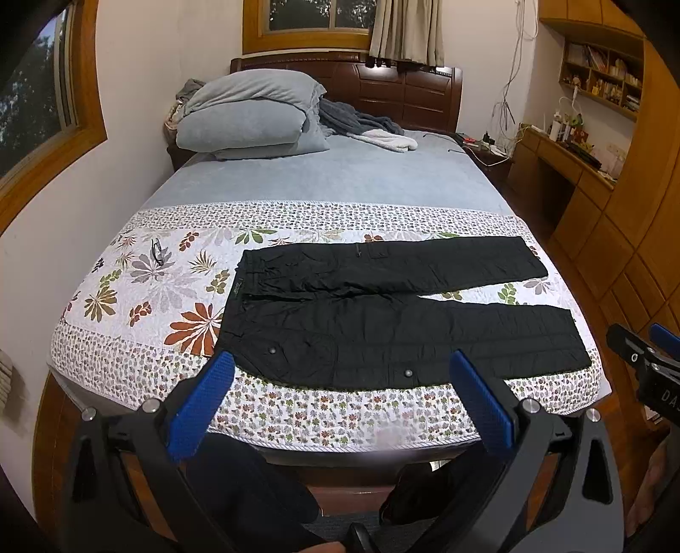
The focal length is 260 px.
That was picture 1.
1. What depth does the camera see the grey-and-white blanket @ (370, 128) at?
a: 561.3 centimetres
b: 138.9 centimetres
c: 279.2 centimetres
b
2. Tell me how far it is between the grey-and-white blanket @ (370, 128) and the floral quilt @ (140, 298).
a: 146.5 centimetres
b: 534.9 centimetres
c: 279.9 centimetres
a
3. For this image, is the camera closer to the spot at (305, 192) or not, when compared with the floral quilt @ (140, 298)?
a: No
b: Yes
a
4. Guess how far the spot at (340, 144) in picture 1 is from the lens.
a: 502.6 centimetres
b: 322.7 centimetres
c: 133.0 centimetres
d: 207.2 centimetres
c
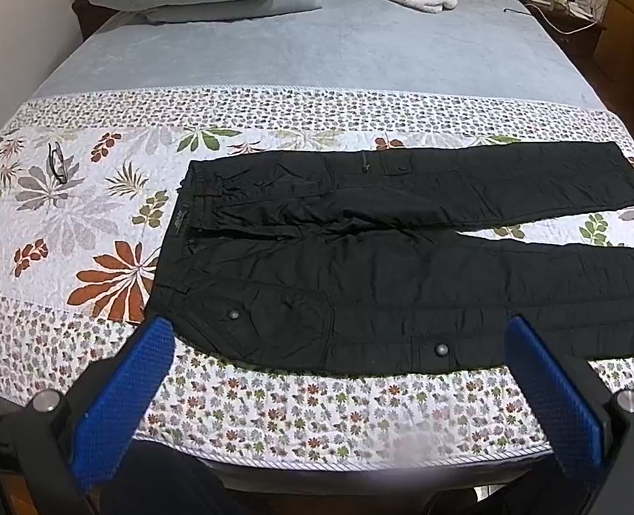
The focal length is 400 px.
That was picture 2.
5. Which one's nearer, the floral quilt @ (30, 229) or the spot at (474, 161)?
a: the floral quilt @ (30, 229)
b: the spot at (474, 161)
a
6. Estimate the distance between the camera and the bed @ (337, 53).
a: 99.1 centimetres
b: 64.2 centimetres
a
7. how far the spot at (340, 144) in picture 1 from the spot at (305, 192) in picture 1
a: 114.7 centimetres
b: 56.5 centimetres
b
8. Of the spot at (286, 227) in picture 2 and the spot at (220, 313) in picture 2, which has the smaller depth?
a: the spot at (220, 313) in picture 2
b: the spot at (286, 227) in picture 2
a
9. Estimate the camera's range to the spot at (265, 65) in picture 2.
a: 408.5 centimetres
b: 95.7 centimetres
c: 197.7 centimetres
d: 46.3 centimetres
b
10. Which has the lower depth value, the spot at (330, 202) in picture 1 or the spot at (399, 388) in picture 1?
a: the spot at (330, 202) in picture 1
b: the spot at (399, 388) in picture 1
b
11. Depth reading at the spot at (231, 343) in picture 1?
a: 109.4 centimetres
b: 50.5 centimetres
b
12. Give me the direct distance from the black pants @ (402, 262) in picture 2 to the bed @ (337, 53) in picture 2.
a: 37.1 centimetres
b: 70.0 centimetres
b
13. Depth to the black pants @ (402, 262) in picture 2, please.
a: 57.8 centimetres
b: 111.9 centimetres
a
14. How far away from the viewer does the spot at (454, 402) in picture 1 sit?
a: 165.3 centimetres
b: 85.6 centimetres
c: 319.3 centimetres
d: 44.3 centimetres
d
